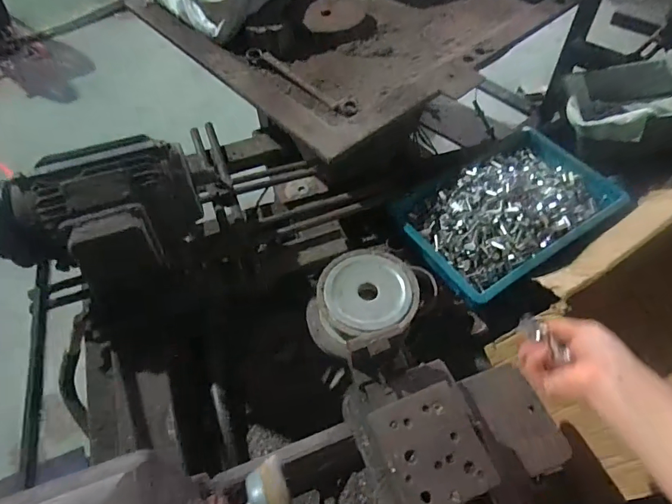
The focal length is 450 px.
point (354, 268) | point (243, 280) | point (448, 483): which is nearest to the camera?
point (448, 483)

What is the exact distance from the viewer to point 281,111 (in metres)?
0.777

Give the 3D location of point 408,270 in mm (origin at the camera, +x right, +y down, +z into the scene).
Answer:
(120, 30, 739)

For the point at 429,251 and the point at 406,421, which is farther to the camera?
the point at 429,251

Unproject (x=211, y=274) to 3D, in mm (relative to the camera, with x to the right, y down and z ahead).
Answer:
(-217, 39, 797)

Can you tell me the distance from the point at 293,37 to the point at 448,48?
0.335 meters

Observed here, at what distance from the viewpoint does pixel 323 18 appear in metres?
1.007

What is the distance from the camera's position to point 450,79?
847mm

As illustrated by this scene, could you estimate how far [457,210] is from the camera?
31.82 inches

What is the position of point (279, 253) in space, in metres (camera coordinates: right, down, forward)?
(-0.106, 0.003, 0.859)

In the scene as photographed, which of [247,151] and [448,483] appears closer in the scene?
[448,483]

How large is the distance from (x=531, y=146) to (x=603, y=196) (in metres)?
0.173

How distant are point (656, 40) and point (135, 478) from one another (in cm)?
157.3

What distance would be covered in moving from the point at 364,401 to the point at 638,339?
61.8cm

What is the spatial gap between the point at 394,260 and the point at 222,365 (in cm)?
33.8

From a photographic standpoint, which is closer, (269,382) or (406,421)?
(406,421)

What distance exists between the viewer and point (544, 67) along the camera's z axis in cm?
228.2

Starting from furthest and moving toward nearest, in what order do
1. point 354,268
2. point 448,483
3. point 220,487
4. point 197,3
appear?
point 197,3, point 354,268, point 220,487, point 448,483

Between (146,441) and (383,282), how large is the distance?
422 millimetres

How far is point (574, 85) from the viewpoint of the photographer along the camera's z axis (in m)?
1.111

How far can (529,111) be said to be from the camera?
1776 mm

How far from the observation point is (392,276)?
2.415 feet

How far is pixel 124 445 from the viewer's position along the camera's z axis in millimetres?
663
